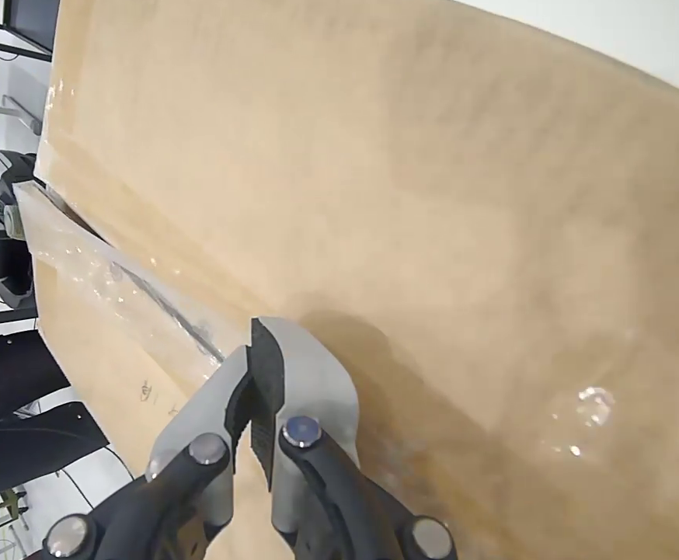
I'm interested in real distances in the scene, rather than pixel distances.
Please estimate how far pixel (269, 397) lies from pixel (221, 474).
2.4 centimeters
Along the viewing direction, how far away is pixel (178, 544)?
6.3 centimeters
distance camera pixel (269, 397)
9.3 centimeters
how far between pixel (196, 490) and pixel (223, 431)
1.6 centimeters
Pixel (234, 393) or pixel (196, 490), which one's closer?
Pixel (196, 490)
how far away is pixel (234, 393) from pixel (178, 544)
3.8 centimeters
What's the range from the camera to pixel (221, 474)?
7.2 centimeters
